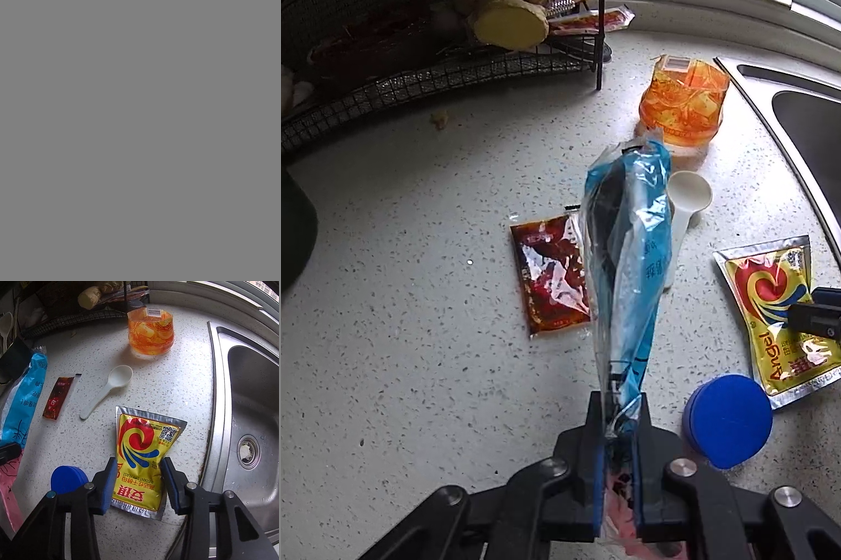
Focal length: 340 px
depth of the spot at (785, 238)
about 20.5 cm
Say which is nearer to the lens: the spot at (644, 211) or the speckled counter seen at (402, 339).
the spot at (644, 211)
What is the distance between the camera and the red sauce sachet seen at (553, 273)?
about 19.5 cm
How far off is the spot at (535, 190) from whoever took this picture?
about 22.8 cm
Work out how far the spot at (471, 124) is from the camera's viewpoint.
about 26.3 cm
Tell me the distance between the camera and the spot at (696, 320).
about 18.4 cm
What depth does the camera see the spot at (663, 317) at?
about 18.6 cm
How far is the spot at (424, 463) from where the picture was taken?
about 15.8 cm
